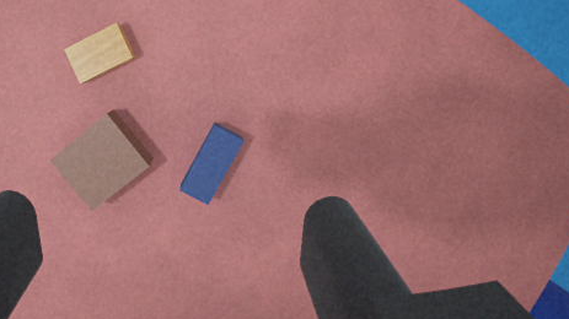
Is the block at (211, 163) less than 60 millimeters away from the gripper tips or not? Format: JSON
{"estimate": false}

